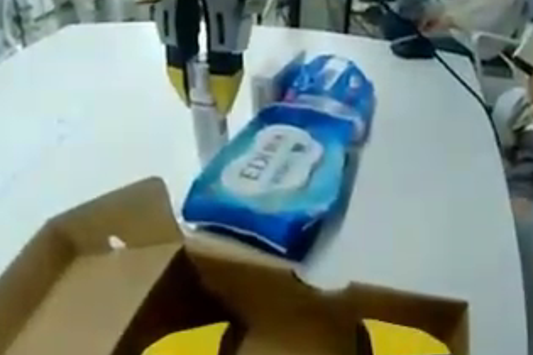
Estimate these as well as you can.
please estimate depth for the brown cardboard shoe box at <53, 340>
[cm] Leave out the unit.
16.0
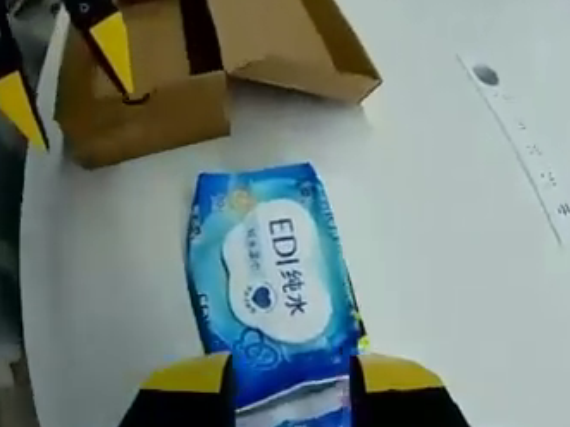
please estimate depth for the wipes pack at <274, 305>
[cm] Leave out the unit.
25.3
